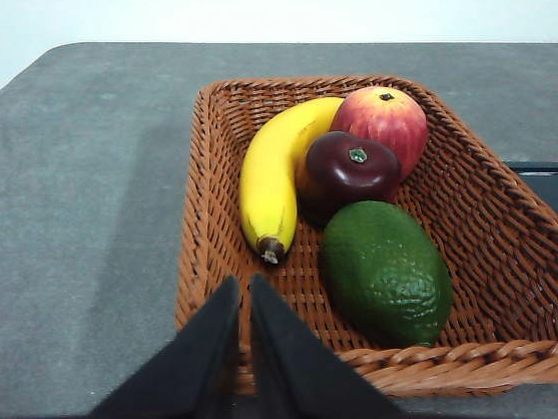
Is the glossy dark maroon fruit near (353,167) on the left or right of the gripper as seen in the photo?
Right.

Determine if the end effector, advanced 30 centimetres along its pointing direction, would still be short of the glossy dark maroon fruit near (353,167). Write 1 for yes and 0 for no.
0

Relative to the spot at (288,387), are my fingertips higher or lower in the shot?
Higher.

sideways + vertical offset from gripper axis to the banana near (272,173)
Right by 0.7 inches and down by 1.2 inches.

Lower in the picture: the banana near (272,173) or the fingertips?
The fingertips.

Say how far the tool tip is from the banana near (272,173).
6.9 inches.

